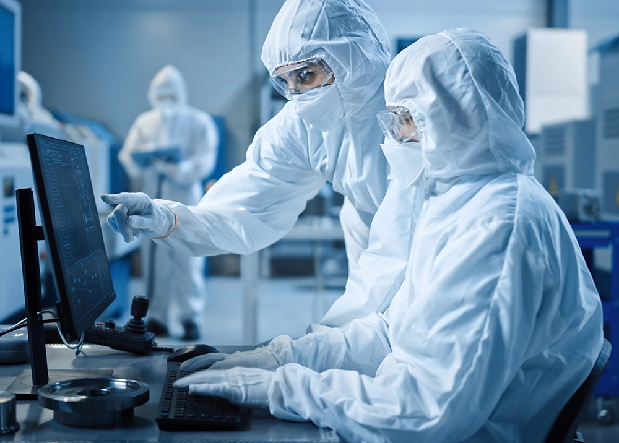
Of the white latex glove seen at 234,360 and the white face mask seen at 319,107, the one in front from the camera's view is the white latex glove.
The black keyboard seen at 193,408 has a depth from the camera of 146 centimeters.
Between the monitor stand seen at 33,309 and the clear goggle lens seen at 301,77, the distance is 83 centimeters.
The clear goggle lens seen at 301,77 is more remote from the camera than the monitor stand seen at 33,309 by 49 centimeters.
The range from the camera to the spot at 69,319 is 139 centimeters.
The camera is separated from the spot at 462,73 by 150 centimeters.
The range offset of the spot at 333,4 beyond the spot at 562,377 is 51 centimeters.
